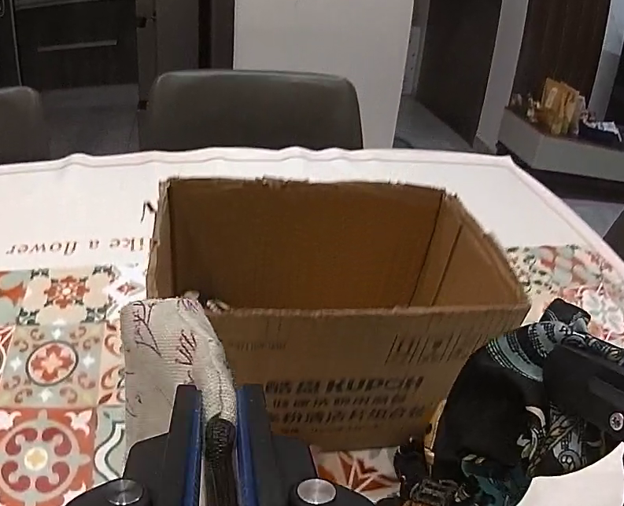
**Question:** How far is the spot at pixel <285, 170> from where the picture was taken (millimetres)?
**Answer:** 738 mm or so.

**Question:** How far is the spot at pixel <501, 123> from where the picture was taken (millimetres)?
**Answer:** 2688 mm or so.

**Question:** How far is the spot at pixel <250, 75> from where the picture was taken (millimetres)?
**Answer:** 800 mm or so.

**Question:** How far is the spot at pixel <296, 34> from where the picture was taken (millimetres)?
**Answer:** 1446 mm or so.

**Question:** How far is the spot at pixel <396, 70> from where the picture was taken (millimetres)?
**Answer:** 1597 mm or so.

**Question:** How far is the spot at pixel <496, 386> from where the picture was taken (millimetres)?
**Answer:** 156 mm or so.

